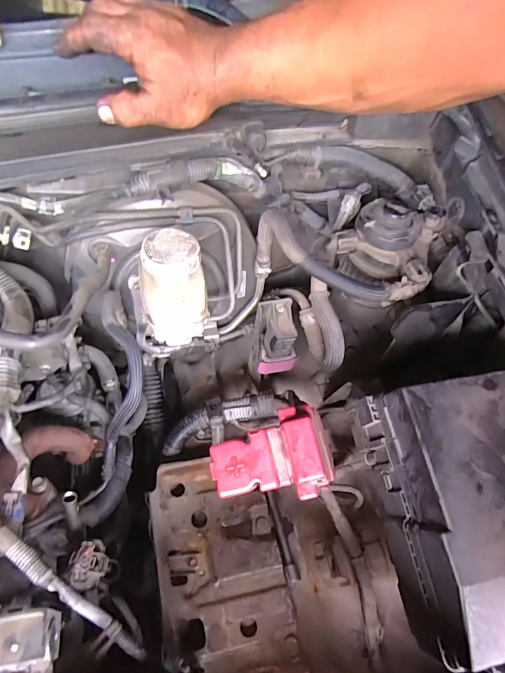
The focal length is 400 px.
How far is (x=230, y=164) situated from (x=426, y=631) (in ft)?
1.589

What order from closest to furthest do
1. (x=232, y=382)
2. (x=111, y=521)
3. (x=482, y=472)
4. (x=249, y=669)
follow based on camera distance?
(x=482, y=472), (x=249, y=669), (x=111, y=521), (x=232, y=382)

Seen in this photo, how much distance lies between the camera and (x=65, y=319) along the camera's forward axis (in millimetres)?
364

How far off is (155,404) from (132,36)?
48.5 cm

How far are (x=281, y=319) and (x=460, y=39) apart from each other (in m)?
0.317

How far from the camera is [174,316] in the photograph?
394 mm

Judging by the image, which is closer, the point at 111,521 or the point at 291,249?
the point at 291,249

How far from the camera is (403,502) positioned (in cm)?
34.2

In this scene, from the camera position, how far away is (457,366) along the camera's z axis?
531mm

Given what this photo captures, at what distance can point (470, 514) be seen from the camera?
0.984ft

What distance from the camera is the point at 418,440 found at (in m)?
0.324

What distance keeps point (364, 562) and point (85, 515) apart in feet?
1.102

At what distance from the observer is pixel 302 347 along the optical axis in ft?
1.974

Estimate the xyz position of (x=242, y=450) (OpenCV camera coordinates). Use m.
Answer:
(-0.009, 0.104, 0.349)

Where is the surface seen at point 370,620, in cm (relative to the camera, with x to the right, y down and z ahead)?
(12.2, 29.5, 39.2)

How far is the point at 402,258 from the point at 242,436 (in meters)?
0.319

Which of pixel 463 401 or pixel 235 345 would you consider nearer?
pixel 463 401

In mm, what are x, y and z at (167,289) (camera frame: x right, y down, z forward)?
(-83, -44, 388)

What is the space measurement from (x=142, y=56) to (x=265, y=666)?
60.6 centimetres

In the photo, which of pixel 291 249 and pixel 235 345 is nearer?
pixel 291 249

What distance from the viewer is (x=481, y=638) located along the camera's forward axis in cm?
27.8

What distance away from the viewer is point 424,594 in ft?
1.024

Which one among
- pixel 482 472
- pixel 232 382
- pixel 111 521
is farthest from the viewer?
pixel 232 382
